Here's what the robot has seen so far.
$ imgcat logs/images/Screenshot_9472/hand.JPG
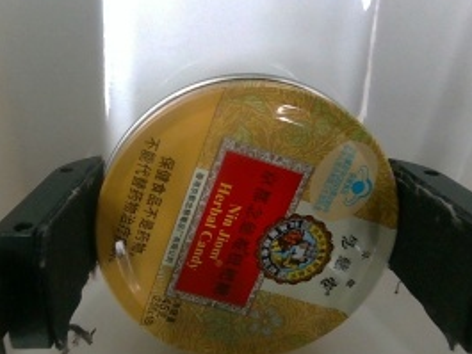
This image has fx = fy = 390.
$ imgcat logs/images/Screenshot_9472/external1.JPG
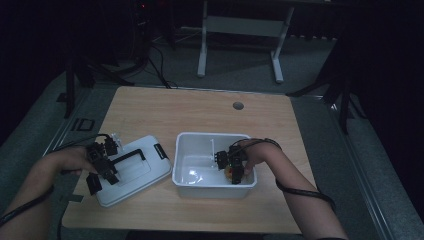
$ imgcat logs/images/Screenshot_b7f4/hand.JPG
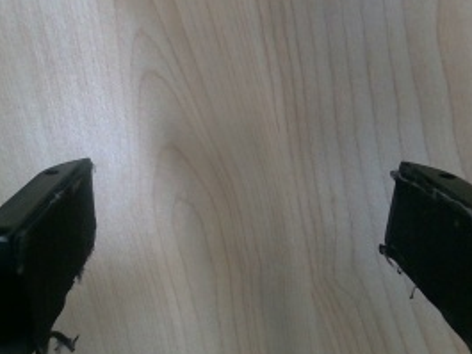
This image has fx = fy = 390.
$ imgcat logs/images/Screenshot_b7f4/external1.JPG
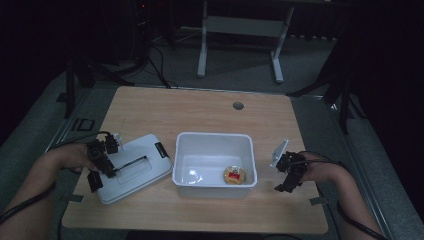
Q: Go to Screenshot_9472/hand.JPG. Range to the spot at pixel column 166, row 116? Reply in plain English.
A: The camera sees the spot at pixel column 166, row 116 at a depth of 0.077 meters.
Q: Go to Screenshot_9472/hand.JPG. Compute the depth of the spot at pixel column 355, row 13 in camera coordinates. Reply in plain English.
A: The camera sees the spot at pixel column 355, row 13 at a depth of 0.115 meters.
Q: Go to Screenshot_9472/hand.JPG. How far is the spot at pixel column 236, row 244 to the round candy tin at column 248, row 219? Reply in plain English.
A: A straight line from the spot at pixel column 236, row 244 to the round candy tin at column 248, row 219 would be 0.007 meters long.
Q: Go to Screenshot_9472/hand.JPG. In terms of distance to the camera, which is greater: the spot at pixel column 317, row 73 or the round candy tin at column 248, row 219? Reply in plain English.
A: Of the spot at pixel column 317, row 73 and the round candy tin at column 248, row 219, the one with the larger depth is the spot at pixel column 317, row 73.
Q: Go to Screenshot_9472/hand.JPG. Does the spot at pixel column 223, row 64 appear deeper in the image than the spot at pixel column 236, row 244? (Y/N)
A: Y
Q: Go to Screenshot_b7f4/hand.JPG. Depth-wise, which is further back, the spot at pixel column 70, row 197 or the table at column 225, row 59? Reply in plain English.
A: Out of the spot at pixel column 70, row 197 and the table at column 225, row 59, the one further from the camera is the table at column 225, row 59.
